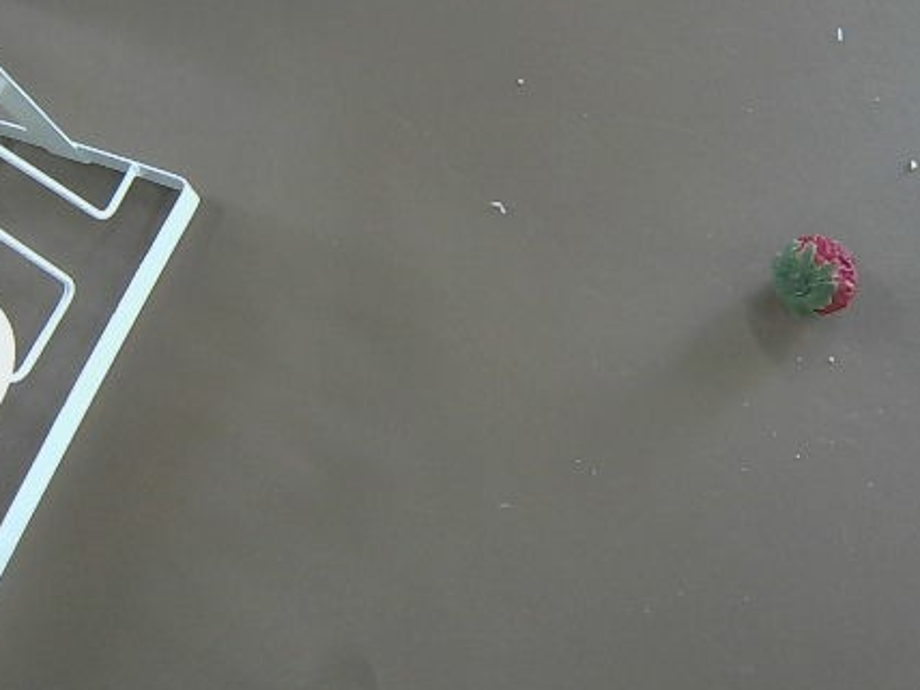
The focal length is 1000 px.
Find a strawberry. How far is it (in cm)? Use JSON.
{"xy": [817, 271], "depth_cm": 37.8}
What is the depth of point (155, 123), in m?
0.44
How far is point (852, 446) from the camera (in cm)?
38.0
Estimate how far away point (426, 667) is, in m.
0.35
